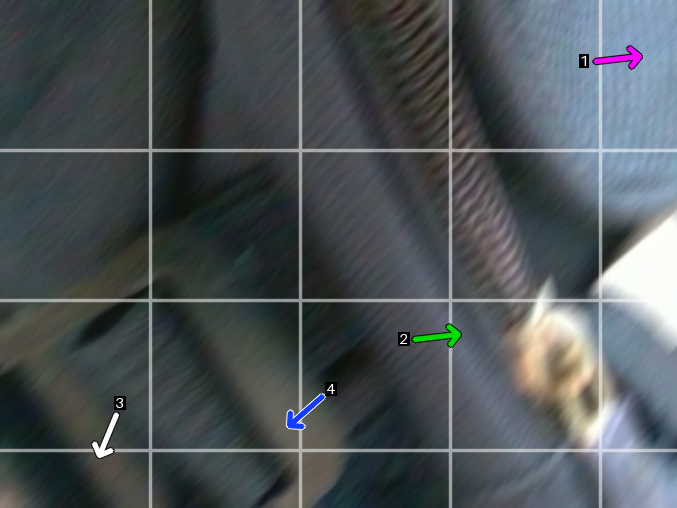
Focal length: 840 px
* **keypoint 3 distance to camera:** 9.4 cm
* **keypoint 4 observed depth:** 9.1 cm
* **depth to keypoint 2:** 8.5 cm
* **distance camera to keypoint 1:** 10.2 cm
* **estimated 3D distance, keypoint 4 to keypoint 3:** 2.2 cm
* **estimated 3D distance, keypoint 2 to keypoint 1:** 4.5 cm
